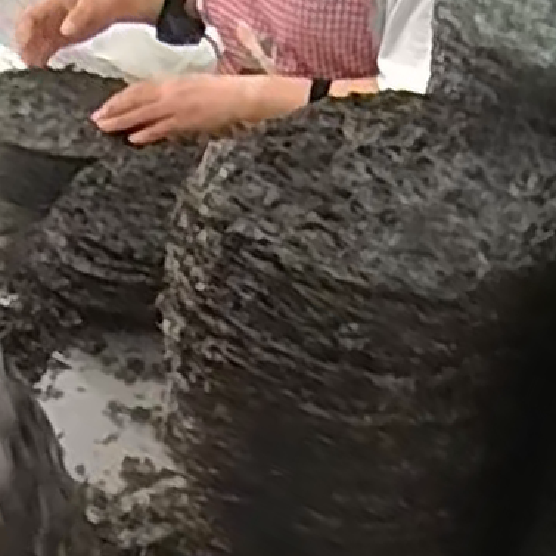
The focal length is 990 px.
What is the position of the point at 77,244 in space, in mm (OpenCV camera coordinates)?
(-174, -29, 883)

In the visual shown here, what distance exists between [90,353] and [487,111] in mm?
430

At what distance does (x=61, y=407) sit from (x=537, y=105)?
44.6 cm

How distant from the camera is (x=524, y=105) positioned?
1.840 feet

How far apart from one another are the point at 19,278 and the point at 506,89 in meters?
0.540

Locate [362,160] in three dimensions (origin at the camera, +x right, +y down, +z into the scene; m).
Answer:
(0.044, -0.062, 0.526)

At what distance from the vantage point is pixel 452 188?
1.644 ft

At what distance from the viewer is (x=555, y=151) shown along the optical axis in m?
0.526

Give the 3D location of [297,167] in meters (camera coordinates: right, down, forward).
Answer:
(0.010, -0.057, 0.516)

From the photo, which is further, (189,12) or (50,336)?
(189,12)

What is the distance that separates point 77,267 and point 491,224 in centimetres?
49.9

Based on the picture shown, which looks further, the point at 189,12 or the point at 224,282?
the point at 189,12

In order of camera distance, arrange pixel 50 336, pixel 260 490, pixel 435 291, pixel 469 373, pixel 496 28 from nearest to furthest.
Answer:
1. pixel 435 291
2. pixel 469 373
3. pixel 260 490
4. pixel 496 28
5. pixel 50 336

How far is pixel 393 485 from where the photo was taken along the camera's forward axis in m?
0.495

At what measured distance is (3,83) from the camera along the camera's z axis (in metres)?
1.130

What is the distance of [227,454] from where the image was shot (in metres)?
0.537

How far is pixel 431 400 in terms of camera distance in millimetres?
467

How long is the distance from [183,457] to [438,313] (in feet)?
0.648

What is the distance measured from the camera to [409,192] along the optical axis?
495mm

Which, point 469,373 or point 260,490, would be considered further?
point 260,490

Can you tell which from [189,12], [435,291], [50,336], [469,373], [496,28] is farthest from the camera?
[189,12]

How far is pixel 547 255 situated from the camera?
0.443 m

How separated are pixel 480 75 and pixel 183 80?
553 mm
